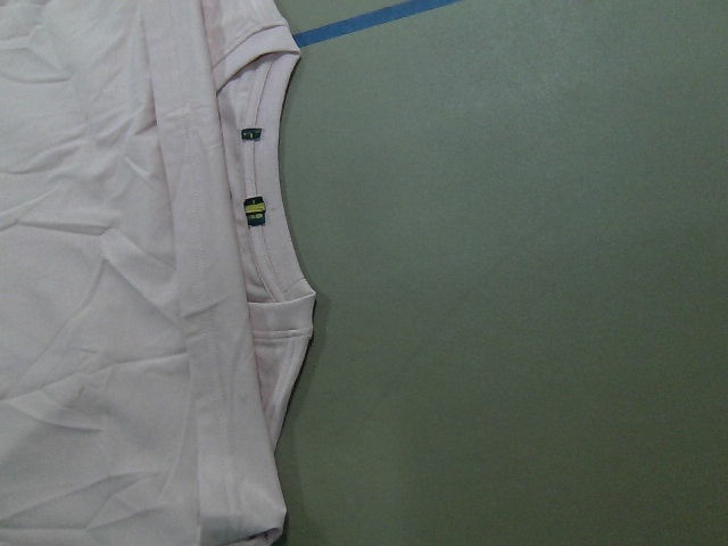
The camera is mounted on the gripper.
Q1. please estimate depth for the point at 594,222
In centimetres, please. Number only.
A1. 27.3

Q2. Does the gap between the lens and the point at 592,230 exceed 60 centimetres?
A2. No

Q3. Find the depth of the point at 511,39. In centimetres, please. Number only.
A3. 30.0

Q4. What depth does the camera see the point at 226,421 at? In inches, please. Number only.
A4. 11.6

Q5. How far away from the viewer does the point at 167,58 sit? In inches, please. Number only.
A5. 13.7

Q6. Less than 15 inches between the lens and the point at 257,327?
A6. Yes

